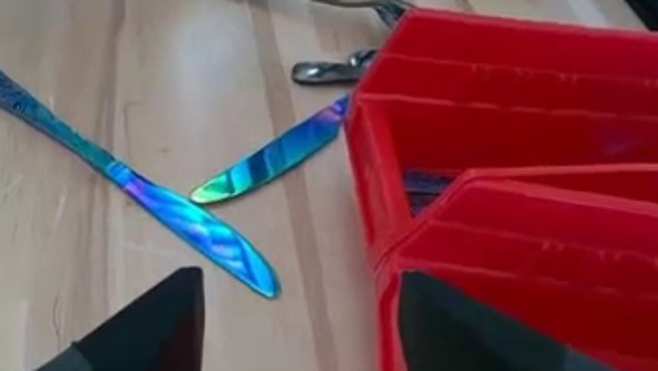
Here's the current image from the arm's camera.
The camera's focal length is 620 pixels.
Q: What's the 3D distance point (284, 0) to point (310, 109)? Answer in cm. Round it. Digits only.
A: 11
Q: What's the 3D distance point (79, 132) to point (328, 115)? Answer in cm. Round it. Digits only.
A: 15
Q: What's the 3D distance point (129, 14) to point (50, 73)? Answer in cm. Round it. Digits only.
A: 7
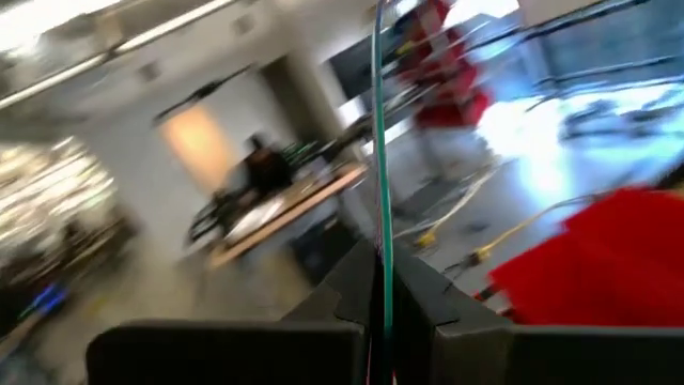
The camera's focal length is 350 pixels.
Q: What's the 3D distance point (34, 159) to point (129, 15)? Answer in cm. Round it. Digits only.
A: 193
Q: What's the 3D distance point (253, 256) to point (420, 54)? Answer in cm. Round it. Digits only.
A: 242
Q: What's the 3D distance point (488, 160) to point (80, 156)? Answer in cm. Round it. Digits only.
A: 443
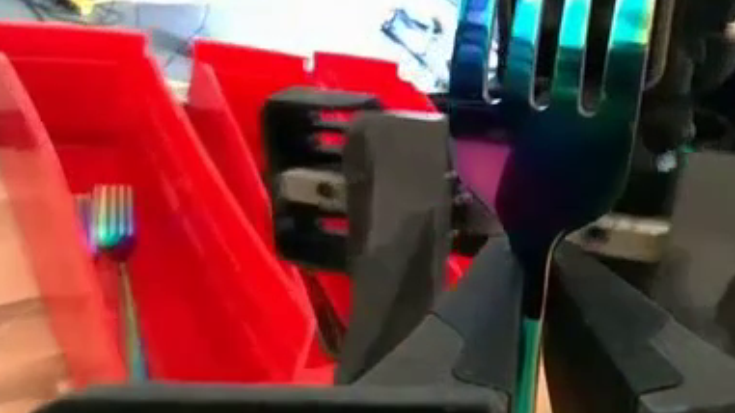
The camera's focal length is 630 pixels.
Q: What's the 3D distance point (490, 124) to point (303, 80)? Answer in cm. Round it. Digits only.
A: 52
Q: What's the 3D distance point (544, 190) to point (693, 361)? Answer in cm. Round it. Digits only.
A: 3
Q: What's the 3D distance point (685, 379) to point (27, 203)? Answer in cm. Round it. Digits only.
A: 44
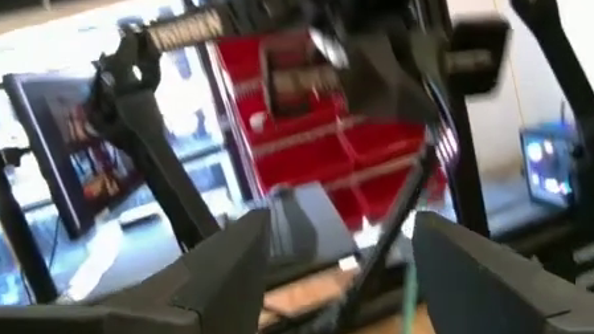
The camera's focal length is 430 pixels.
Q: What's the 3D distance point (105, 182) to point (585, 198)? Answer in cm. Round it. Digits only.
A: 97
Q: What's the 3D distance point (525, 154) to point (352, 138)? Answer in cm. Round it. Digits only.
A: 112
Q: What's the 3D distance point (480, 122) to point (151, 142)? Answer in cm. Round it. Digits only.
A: 285
